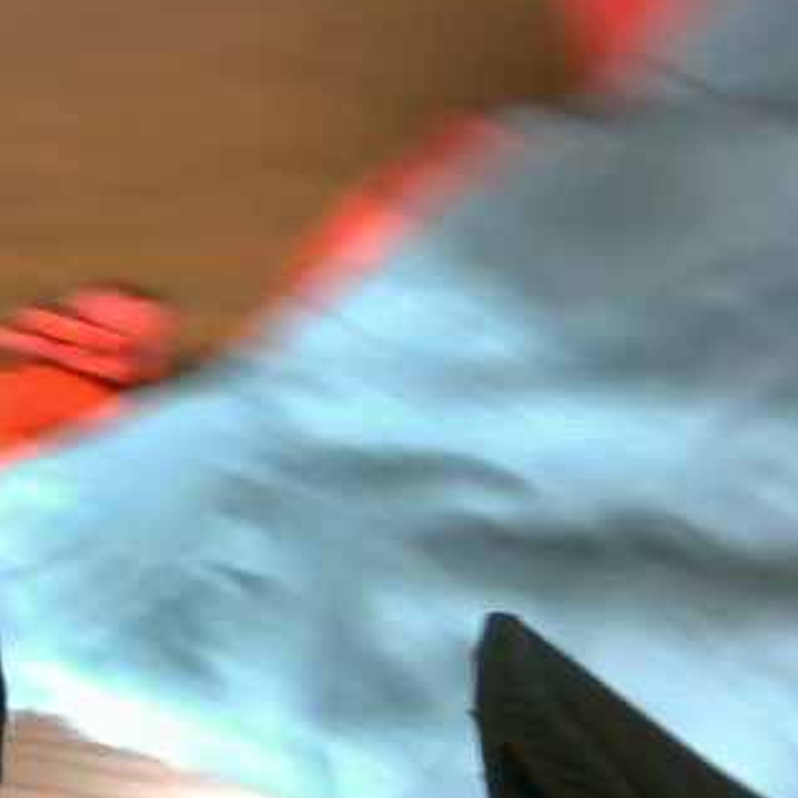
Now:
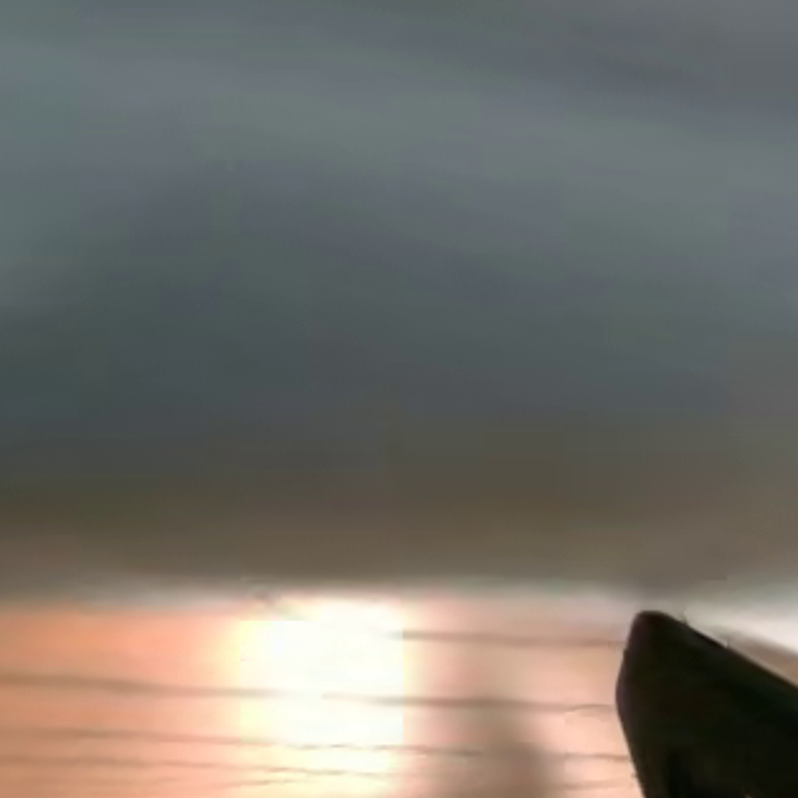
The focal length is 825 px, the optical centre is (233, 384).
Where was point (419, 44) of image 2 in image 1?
[452, 523]
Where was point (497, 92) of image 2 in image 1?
[510, 576]
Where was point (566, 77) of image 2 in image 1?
[566, 578]
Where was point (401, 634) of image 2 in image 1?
out of view
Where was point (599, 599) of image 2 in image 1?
out of view
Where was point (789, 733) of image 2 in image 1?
on the gripper
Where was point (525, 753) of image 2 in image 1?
out of view
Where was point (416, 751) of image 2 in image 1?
out of view
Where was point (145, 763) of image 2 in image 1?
out of view
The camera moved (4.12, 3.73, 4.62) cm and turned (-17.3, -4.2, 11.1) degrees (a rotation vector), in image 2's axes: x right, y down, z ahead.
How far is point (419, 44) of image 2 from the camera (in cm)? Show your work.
In image 1: (452, 523)
Lens distortion: small
Corrected for the turn = (452, 523) rotated by (17.3, 4.2, -11.1) degrees = (518, 221)
Disparity in y = 221 - 44 = 177 px
Pixels from centre = 221 - 384 = -163 px
Depth = (focal length × move down - pixels from centre × move ahead) / disparity = (825 × 3.73 - (-163) × 4.62) / 177 = (3077.25 - (-753.06)) / 177 = 3830.31 / 177 = 21.6 cm
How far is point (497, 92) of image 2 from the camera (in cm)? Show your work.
In image 1: (510, 576)
Lens distortion: small
Corrected for the turn = (510, 576) rotated by (17.3, 4.2, -11.1) degrees = (583, 263)
Disparity in y = 263 - 92 = 171 px
Pixels from centre = 263 - 384 = -121 px
Depth = (focal length × move down - pixels from centre × move ahead) / disparity = (825 × 3.73 - (-121) × 4.62) / 171 = (3077.25 - (-559.02)) / 171 = 3636.27 / 171 = 21.3 cm
